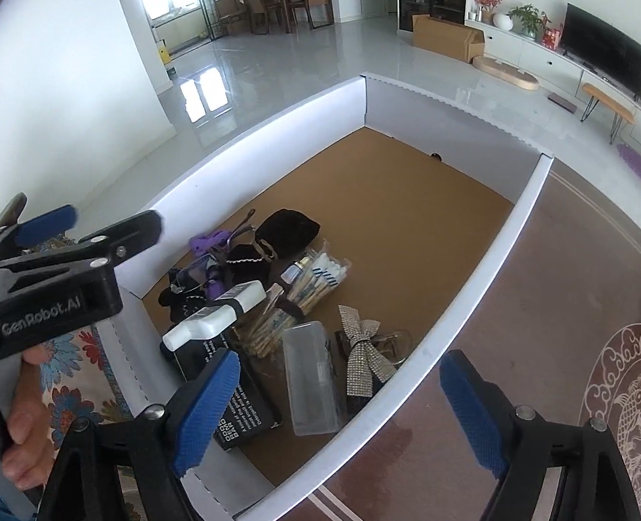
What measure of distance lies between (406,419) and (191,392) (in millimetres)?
215

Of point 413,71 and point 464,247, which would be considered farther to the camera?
point 413,71

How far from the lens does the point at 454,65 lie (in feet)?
6.321

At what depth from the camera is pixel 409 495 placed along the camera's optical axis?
0.186 metres

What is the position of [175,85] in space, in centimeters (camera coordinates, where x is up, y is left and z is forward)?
(206.0, 172.0, 263.6)

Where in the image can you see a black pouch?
[288,229]

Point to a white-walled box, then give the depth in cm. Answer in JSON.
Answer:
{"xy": [258, 139], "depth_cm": 32.8}

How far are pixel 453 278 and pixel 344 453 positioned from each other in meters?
0.230

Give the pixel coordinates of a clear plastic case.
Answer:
[312, 377]

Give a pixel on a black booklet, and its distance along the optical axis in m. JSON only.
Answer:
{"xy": [243, 403], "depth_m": 0.234}

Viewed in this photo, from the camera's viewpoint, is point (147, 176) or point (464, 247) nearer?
point (464, 247)

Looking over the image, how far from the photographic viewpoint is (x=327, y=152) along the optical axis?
17.57 inches

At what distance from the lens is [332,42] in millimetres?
2547

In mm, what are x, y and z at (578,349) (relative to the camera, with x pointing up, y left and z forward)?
(-100, -298, 222)

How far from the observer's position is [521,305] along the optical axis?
0.267m

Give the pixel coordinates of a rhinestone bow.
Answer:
[363, 351]

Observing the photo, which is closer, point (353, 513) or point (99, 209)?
point (353, 513)

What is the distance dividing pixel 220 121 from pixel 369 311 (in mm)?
1972

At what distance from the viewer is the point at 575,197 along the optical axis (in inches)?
13.46

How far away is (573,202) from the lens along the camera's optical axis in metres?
0.336

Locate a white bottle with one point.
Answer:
(220, 316)

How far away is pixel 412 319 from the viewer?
0.281 meters

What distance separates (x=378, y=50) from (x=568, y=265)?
9.427 ft
